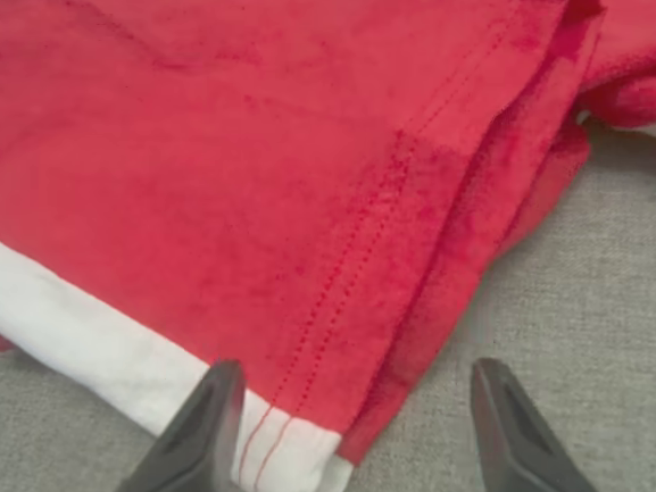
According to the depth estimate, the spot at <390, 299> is 4.7 inches from the camera.
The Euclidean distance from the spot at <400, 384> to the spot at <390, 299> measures 0.8 inches.
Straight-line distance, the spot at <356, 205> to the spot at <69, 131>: 4.0 inches.
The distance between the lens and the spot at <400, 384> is 4.8 inches.
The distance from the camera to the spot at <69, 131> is 7.1 inches.
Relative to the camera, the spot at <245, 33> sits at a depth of 7.1 inches.
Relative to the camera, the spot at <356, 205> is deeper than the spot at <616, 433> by 1.1 inches.
